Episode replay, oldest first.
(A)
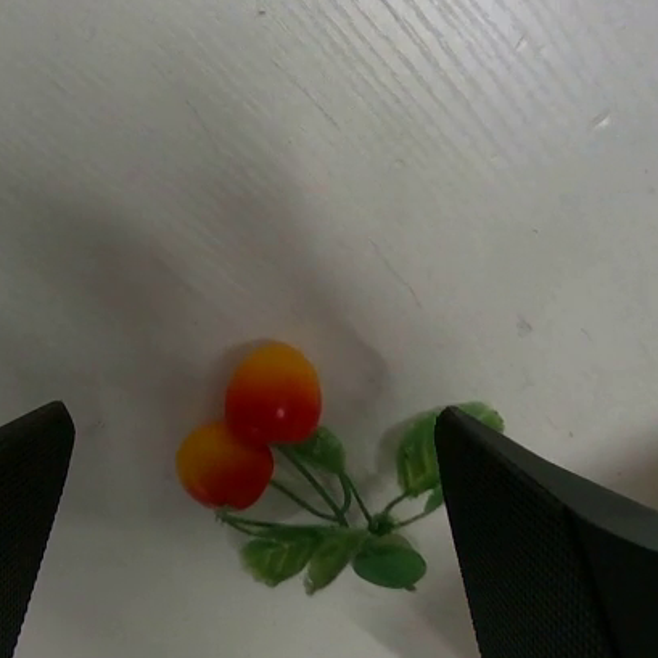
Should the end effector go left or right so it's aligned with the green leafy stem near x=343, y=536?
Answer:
Right
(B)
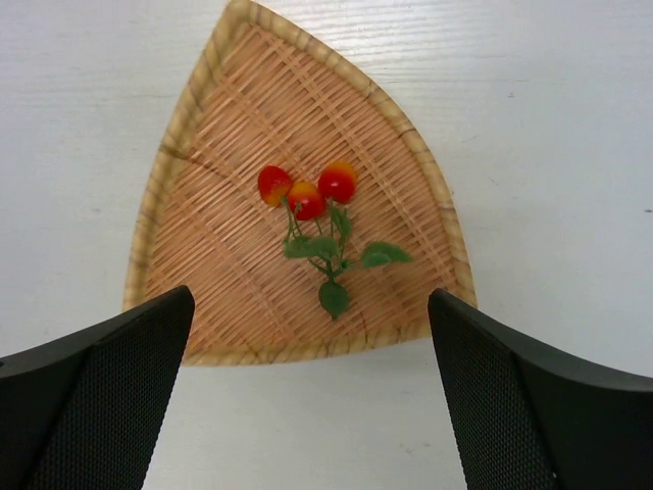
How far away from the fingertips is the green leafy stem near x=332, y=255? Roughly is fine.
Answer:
14 centimetres
